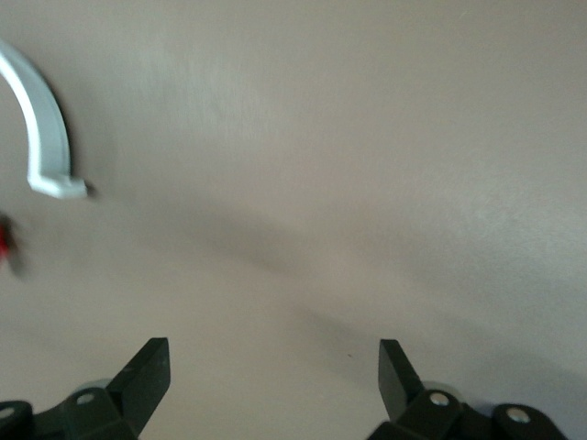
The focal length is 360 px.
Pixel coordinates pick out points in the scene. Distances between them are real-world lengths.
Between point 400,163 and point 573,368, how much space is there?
18.6cm

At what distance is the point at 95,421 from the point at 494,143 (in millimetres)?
247

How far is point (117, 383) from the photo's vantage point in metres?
0.12

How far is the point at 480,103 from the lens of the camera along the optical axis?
0.22m

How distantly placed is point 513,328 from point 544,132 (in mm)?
132

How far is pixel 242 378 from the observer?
270 mm

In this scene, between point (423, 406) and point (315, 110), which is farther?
point (315, 110)

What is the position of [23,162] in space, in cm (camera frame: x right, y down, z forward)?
(-20.3, -4.6, 26.2)

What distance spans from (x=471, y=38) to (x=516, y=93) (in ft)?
0.14

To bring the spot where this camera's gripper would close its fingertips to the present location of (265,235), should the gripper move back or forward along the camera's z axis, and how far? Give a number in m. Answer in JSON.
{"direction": "forward", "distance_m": 0.087}

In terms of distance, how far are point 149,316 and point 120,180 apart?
0.10 metres

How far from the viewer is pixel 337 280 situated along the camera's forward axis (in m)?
0.25

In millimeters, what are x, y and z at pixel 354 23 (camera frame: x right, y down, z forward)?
(37, -128, 224)

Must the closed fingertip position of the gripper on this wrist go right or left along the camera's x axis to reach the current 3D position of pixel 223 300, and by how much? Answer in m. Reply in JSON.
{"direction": "left", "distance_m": 0.044}

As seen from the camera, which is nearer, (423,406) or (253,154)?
(423,406)

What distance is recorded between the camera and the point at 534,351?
0.801 feet

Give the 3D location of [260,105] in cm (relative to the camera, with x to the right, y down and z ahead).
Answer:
(-2.4, -7.9, 23.8)

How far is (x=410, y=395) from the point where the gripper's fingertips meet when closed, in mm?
70

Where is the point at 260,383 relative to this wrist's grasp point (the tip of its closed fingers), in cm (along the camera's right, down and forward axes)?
(-1.7, 5.9, 10.5)

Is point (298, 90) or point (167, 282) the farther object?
point (167, 282)

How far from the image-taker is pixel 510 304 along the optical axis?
241 mm

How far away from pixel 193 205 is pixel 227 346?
0.355 ft

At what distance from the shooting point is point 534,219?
0.758 ft

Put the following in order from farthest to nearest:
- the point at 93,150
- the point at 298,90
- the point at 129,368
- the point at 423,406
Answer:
the point at 93,150
the point at 298,90
the point at 129,368
the point at 423,406

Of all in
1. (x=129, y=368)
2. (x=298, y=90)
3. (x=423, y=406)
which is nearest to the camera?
(x=423, y=406)

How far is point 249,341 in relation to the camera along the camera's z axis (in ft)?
0.87

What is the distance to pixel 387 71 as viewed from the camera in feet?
0.74
